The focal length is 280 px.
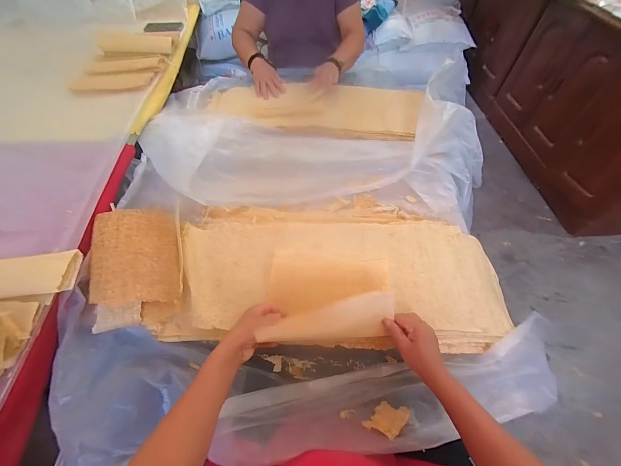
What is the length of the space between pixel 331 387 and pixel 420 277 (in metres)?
0.302

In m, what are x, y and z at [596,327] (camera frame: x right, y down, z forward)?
(1.117, 0.369, 1.074)

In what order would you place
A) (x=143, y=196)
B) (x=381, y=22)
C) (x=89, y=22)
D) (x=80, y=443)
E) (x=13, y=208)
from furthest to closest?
1. (x=381, y=22)
2. (x=89, y=22)
3. (x=143, y=196)
4. (x=13, y=208)
5. (x=80, y=443)

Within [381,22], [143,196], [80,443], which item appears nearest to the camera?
[80,443]

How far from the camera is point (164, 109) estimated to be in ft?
3.328

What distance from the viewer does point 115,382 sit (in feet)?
1.793

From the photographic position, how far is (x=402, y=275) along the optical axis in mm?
624

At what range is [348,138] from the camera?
91.1 cm

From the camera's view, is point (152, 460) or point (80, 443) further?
point (80, 443)

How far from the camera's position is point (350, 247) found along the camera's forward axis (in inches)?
25.57

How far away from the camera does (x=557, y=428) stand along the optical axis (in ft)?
2.977

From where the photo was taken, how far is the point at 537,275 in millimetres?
1208

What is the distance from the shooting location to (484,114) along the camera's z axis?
180.3 cm

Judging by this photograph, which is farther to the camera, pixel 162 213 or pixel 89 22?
pixel 89 22

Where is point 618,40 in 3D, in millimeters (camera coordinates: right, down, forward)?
(1165, -726, 1041)

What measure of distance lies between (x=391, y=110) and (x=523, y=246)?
0.894 m

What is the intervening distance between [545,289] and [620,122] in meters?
0.712

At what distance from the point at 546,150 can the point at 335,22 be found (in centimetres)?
121.9

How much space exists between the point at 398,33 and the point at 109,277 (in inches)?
77.77

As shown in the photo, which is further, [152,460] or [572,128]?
[572,128]

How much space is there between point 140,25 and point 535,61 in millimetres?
1950

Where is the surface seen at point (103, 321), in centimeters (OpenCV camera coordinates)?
(-44.1, 18.8, 58.6)

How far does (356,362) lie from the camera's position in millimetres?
596
